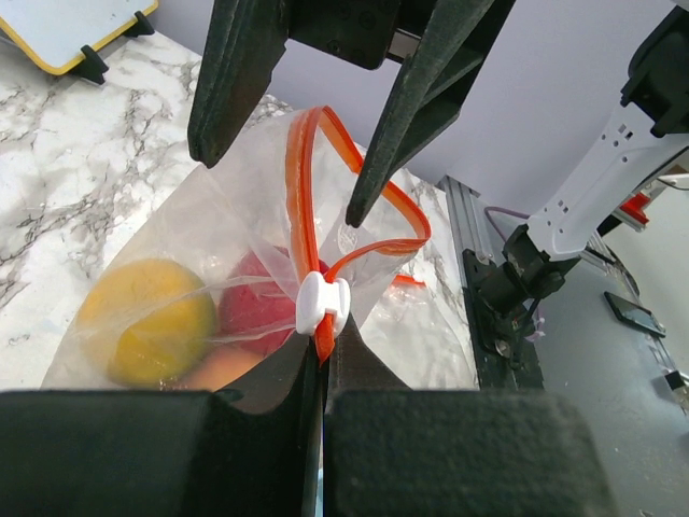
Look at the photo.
| distance from camera to point 18,203 | 36 cm |
| camera depth of point 118,77 | 53 cm |
| more distant: point 321,339 or point 78,307 | point 78,307 |
| point 563,374 z-depth | 64 cm |
| estimated depth of point 86,143 | 44 cm |
| point 622,470 distance to camera | 56 cm |
| point 321,339–point 118,77 distance | 57 cm |
| distance point 563,374 to point 18,203 | 71 cm |
